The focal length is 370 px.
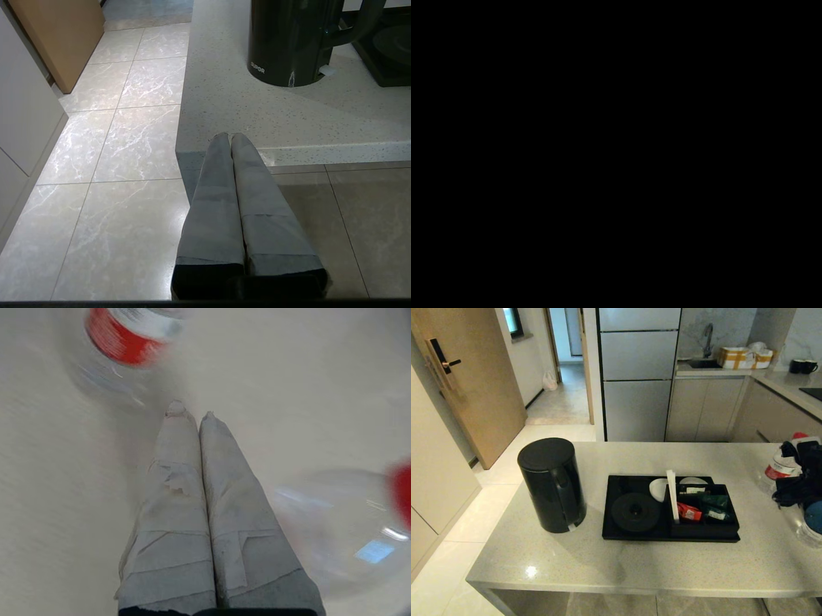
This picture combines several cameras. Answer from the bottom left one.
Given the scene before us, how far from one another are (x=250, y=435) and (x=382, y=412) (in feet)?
0.905

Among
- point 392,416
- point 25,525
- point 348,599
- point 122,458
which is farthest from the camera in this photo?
point 392,416

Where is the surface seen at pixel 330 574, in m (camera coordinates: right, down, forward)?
(0.126, 0.115, 0.399)

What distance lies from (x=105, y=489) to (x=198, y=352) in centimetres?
20.5

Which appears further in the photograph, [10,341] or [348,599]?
[348,599]

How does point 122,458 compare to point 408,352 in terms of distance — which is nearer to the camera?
point 122,458

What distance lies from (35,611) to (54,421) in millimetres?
144

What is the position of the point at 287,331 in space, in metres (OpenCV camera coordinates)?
(0.113, -0.186, 0.534)

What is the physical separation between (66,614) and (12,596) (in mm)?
38

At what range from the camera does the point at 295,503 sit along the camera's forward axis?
0.411 m

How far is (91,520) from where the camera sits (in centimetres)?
28.1

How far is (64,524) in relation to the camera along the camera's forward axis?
268 millimetres

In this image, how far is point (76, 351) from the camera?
1.075ft

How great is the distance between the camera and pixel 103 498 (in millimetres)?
293

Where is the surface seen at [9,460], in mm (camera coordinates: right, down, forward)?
(-146, -1, 261)

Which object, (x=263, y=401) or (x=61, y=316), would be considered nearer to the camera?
(x=61, y=316)

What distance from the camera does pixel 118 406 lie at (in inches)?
13.12

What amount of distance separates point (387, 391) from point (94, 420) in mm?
489

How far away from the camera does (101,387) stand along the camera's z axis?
33.0 cm

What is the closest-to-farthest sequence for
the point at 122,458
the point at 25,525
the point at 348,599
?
the point at 25,525
the point at 122,458
the point at 348,599

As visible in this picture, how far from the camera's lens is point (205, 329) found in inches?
17.30

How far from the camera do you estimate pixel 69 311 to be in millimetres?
339

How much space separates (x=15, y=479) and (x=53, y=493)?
0.029 metres
